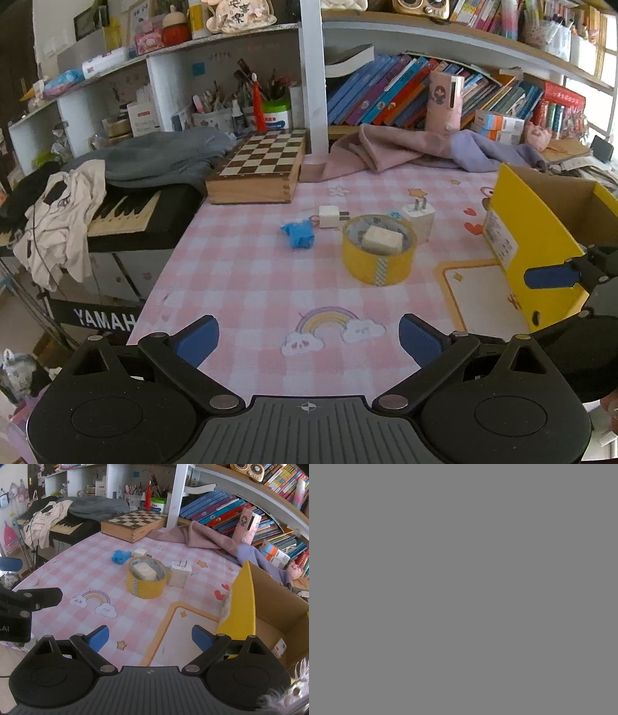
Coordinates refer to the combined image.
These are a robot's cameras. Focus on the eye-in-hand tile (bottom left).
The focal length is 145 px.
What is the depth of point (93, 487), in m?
0.760
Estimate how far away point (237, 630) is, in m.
0.163
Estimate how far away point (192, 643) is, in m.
0.236
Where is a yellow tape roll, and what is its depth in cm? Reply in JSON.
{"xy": [146, 583], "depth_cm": 26.8}
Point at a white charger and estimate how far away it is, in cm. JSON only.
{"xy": [179, 576], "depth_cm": 30.7}
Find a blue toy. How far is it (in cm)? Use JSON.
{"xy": [119, 556], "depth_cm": 35.6}
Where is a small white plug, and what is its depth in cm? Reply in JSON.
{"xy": [140, 552], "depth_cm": 37.0}
